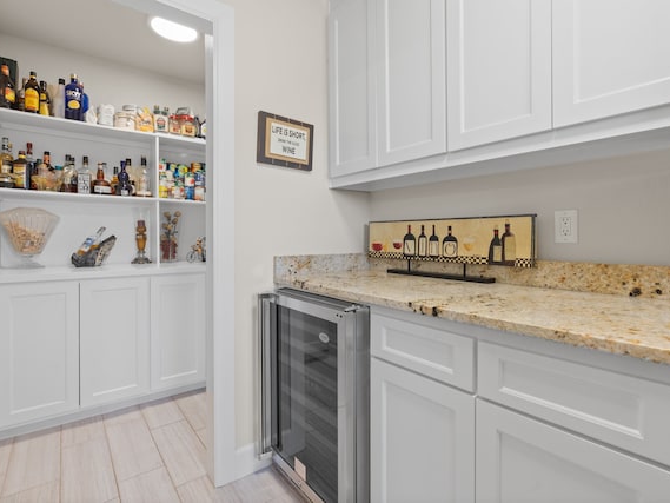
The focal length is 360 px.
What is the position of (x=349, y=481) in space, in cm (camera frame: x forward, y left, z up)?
(122, -5, -79)

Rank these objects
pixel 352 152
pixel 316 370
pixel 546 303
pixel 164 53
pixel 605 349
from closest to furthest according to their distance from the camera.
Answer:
pixel 605 349, pixel 546 303, pixel 316 370, pixel 352 152, pixel 164 53

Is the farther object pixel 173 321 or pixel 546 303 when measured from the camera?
pixel 173 321

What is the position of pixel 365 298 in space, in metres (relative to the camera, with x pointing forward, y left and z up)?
(1.21, -0.11, -0.16)

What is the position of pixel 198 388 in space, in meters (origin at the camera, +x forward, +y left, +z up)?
(2.66, 1.00, -1.01)

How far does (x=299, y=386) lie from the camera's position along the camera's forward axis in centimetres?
152

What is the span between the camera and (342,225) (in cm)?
201

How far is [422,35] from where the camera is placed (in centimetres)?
139

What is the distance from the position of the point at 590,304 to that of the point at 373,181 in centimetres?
105

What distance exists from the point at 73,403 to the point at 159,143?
70.8 inches

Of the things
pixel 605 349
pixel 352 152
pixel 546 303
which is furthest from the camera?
pixel 352 152

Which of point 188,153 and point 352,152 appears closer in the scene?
point 352,152

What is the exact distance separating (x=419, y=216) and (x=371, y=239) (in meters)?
0.31

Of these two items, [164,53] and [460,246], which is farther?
[164,53]

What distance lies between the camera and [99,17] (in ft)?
7.13

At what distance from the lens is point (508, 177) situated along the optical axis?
1.50 metres

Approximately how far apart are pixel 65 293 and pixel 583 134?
2.65 metres

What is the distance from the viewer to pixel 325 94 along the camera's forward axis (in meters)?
1.91

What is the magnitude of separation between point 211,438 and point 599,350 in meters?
1.56

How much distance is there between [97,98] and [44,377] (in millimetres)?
1897

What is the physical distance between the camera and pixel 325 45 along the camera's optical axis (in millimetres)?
1912

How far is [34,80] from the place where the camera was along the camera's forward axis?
2.25 metres

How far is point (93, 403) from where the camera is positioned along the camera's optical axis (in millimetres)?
2265
